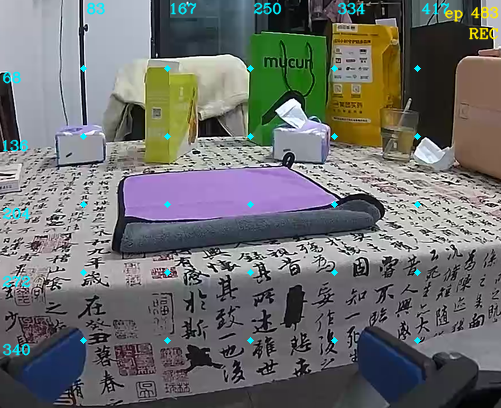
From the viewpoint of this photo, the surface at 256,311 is fifteen inches away.
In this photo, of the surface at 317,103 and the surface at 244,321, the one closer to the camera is the surface at 244,321.
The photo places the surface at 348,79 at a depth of forty inches.
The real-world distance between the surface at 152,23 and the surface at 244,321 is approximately eighty-seven inches.
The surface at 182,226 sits seventeen inches from the camera.
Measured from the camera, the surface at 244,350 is fifteen inches away.
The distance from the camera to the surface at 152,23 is eighty-seven inches.
